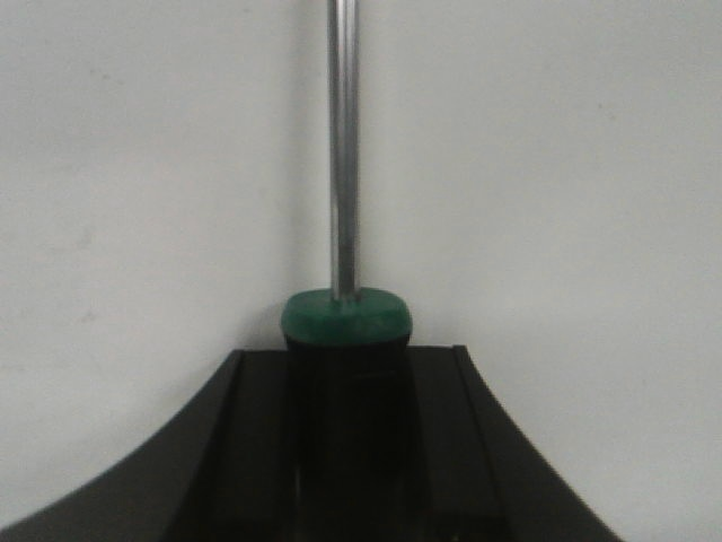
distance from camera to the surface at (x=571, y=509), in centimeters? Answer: Around 6.7 cm
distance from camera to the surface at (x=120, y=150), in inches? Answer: Around 4.6 in
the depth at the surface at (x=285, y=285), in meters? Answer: Around 0.128 m
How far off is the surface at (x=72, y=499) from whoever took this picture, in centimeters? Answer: Around 6.6 cm
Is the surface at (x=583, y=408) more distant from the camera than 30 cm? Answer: Nope
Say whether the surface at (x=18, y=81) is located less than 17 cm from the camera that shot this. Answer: Yep
